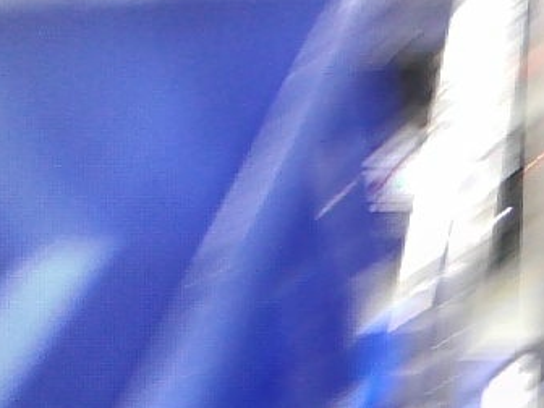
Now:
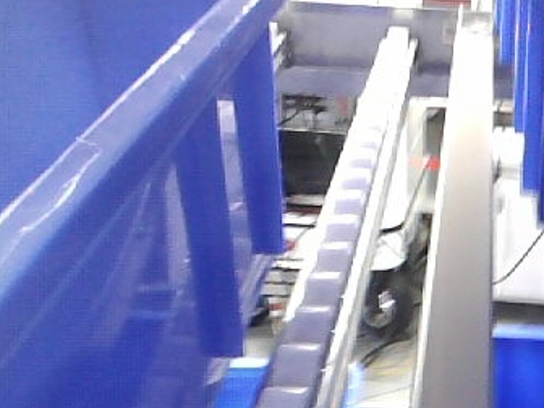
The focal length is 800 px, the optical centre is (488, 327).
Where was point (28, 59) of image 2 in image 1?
[136, 85]
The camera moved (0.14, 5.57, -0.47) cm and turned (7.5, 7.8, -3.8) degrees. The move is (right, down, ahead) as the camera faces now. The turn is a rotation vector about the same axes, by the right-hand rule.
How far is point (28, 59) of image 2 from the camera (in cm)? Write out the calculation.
Same point in image 1: (136, 85)
Lens distortion: small
With the camera's turn undone = (136, 85) rotated by (-7.5, -7.8, 3.8) degrees = (26, 156)
Disparity in y = 156 − 59 = 97 px
Pixels from centre = 156 − 327 = -171 px
Depth = (focal length × move down − pixels from centre × move ahead) ÷ disparity = (800 × 5.57 − (-171) × (-0.47)) ÷ 97 = (4456 − 80.37) ÷ 97 = 4375.63 ÷ 97 = 45.1 cm
